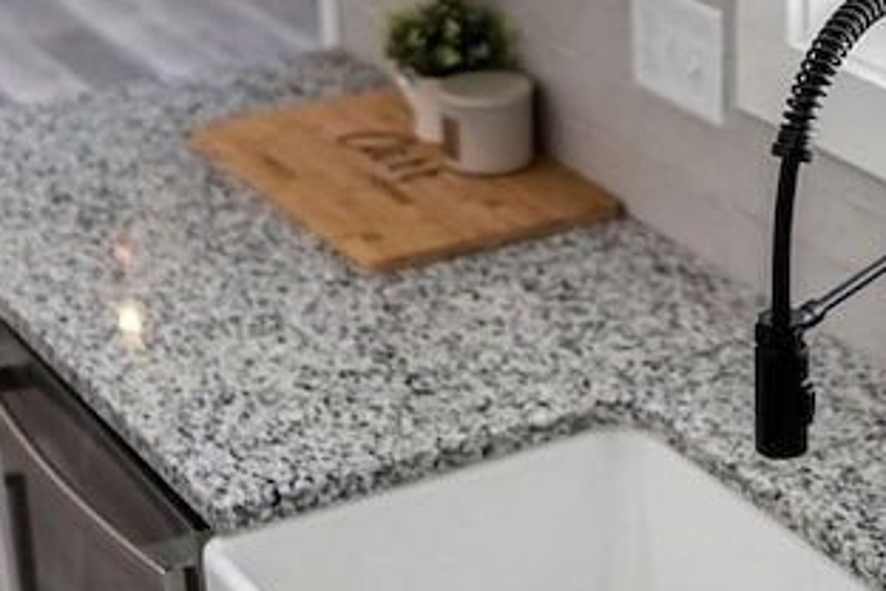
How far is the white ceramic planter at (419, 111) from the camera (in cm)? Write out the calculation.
Endpoints: (403, 73), (432, 144)
Actual size ≈ 8.8 cm
Apparent size = sqrt((432 - 403)^2 + (144 - 73)^2) = 77 px
Focal length ≈ 2290 px
Distance from the camera = focal length * actual size / apparent size = 2290 * 8.8 / 77 = 261.7 cm
